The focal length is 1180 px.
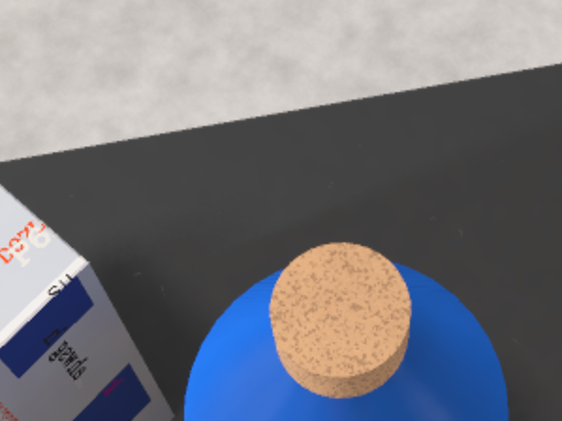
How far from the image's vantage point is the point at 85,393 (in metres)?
0.459

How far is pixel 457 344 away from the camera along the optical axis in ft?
0.987

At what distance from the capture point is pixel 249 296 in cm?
32.9

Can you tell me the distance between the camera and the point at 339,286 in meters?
0.254

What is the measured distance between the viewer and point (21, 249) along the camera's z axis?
39.2 cm

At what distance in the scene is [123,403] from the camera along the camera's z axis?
49.8 centimetres

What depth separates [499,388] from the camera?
0.317m

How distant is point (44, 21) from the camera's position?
177.9 cm

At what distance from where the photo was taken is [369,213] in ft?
1.970
